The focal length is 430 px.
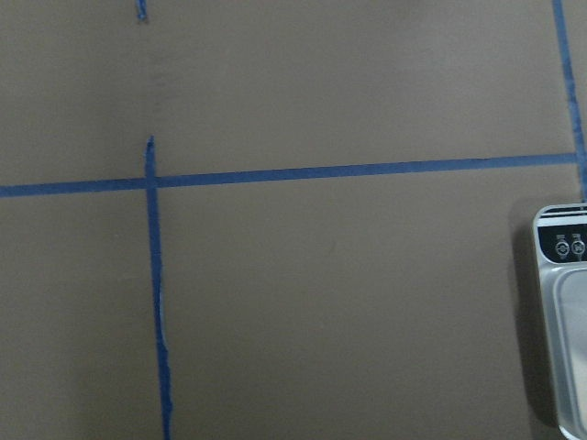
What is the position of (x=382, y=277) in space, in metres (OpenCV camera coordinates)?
(0.080, 0.049, 0.384)

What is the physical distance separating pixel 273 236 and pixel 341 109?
0.133m

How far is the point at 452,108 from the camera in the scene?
1.309 feet

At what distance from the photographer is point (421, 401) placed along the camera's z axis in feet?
1.241

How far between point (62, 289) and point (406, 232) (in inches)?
12.10

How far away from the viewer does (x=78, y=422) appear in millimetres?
362

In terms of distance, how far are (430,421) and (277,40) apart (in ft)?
1.216

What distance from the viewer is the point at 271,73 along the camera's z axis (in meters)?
0.392

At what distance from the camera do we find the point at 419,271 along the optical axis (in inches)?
15.20

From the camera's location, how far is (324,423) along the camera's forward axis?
373mm

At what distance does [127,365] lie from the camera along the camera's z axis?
368mm

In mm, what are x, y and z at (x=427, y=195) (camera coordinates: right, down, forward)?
(123, -25, 392)

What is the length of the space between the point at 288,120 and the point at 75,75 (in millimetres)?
195

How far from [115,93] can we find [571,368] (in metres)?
0.459

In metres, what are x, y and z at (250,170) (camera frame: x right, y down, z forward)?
(-0.039, -0.047, 0.385)

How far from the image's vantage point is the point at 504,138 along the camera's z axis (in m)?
0.400

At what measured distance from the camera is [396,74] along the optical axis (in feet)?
1.307

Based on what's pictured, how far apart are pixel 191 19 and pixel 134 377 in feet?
1.061
